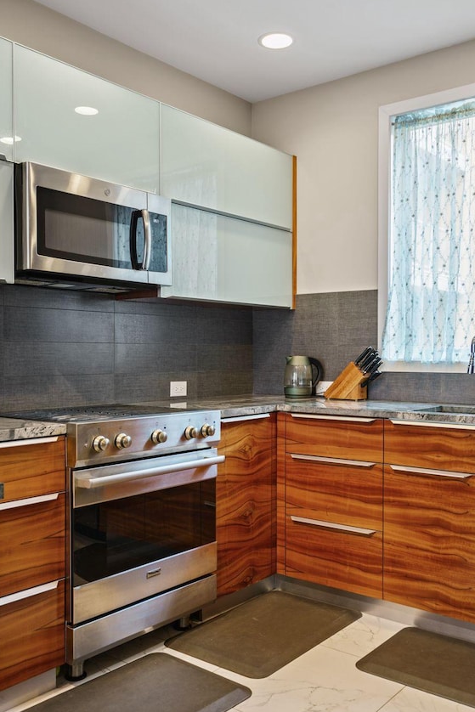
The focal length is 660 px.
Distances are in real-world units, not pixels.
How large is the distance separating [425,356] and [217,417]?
1189mm

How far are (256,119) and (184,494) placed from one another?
244cm

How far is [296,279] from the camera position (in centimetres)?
383

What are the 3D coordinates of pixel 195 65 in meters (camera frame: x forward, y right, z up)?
(3.49, -0.22, 1.52)

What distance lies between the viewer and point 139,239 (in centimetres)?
279

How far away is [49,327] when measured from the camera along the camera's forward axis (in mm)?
2887

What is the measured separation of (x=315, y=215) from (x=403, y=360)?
983 mm

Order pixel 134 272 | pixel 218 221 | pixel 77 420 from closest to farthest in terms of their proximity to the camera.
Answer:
pixel 77 420
pixel 134 272
pixel 218 221

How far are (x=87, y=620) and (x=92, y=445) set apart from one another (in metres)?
0.61

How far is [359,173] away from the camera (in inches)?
141

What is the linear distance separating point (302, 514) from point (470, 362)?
105 centimetres

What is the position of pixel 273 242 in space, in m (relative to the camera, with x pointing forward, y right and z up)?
(3.68, 0.20, 0.63)

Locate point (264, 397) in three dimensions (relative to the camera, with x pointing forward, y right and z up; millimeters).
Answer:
(3719, 153, -233)

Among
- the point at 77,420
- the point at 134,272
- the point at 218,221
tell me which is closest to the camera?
the point at 77,420

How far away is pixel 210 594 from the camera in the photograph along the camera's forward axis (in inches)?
109

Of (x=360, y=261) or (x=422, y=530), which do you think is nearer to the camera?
(x=422, y=530)

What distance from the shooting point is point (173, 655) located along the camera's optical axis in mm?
2487

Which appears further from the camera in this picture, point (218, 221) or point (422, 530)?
point (218, 221)

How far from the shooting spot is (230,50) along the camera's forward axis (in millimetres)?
3308

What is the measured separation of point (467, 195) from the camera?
322 cm

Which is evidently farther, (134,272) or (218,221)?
(218,221)

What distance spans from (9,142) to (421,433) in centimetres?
195

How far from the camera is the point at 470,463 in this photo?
8.51ft
